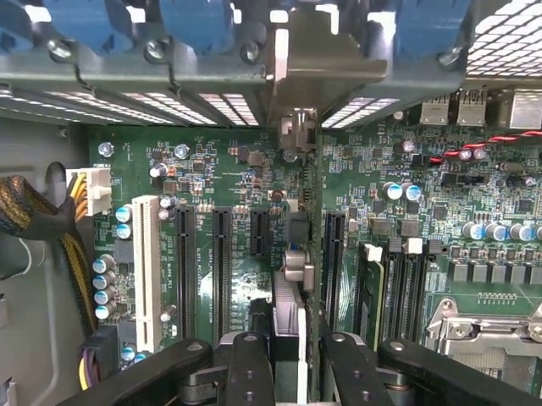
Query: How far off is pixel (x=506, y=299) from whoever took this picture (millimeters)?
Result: It's about 188mm away.
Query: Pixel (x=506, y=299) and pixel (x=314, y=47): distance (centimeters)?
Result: Just about 19.4cm.
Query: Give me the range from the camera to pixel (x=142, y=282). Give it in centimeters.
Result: 17.9cm or so.
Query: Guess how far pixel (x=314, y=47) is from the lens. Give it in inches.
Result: Looks like 2.6in.
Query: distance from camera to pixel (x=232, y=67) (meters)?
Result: Approximately 0.070m.
